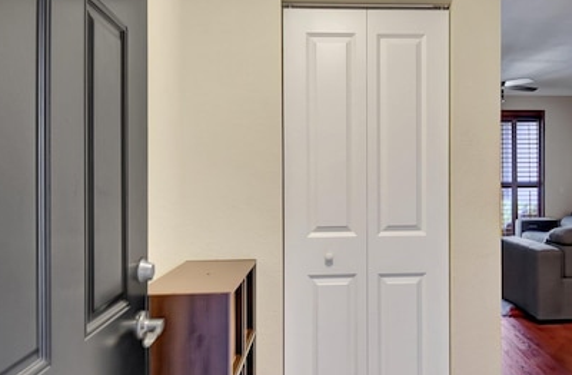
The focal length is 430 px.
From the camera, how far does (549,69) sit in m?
4.75

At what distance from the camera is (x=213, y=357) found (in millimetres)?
1340

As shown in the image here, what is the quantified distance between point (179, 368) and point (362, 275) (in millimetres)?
933

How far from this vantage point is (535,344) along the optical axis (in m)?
3.13

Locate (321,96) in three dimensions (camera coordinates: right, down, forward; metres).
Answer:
(0.17, -0.41, 2.02)

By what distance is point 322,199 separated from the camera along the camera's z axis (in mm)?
2001

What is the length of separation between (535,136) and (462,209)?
5356mm

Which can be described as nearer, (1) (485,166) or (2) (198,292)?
(2) (198,292)

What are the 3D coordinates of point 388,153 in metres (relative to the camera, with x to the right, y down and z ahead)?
(0.48, -0.15, 1.97)

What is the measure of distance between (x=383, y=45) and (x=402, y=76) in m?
0.17

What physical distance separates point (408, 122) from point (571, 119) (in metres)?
5.60

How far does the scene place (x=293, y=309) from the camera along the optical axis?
2.00m

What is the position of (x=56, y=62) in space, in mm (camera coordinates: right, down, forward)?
(-339, -186, 722)

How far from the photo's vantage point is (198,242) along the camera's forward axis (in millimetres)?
2010

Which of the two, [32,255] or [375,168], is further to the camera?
[375,168]

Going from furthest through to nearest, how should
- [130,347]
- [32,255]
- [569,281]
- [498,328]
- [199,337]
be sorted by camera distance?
[569,281], [498,328], [199,337], [130,347], [32,255]

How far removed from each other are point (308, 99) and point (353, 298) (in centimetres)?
94

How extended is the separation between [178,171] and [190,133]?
0.63 feet

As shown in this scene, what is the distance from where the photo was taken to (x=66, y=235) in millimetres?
735

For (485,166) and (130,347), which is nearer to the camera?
(130,347)

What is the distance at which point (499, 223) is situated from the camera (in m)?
1.89

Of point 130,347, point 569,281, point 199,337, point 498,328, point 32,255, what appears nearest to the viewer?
point 32,255

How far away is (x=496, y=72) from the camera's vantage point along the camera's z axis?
1.93m
